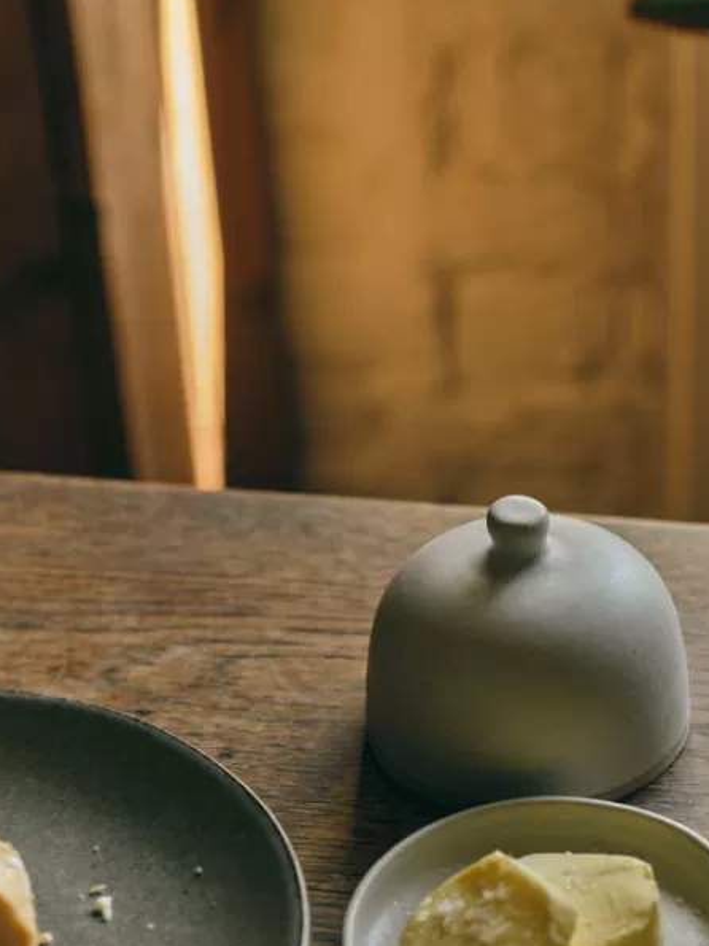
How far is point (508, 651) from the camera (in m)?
0.656
